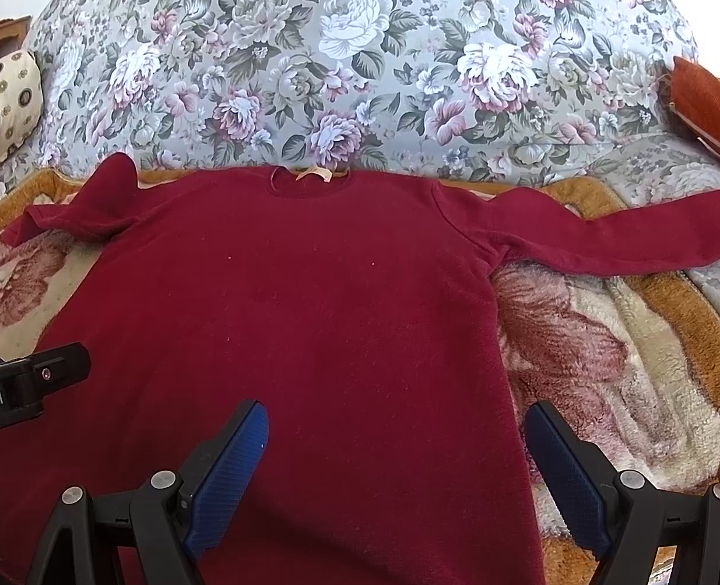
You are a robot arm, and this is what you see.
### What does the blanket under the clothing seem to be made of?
It looks like a soft, fuzzy plush fabric.

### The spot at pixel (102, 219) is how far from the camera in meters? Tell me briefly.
Close to 0.316 metres.

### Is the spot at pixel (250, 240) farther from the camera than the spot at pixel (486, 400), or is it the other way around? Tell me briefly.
The spot at pixel (250, 240).

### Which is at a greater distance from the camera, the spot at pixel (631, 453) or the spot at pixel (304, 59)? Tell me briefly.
The spot at pixel (304, 59) is the farther one.

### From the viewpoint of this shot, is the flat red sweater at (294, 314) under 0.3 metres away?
Yep

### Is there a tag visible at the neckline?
Yes, a small pale one.

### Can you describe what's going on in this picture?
A dark red long-sleeved sweater is spread out on a plush, flower-patterned blanket, with floral fabric behind it. Black gripper fingers with blue pads reach in from the bottom, and another dark piece of equipment pokes in at the left.

